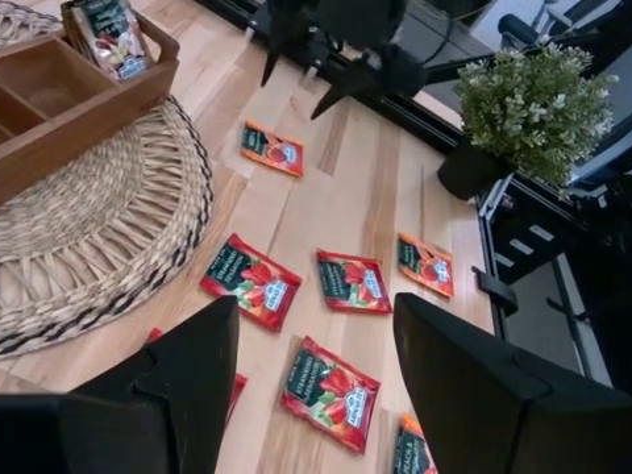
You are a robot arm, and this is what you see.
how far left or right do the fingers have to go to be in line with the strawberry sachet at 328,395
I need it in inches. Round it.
1 right
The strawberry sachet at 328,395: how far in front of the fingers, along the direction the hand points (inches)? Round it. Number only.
7
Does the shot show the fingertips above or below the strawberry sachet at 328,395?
above
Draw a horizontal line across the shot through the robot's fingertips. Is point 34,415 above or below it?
below
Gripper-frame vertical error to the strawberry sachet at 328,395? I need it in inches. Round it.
7 down
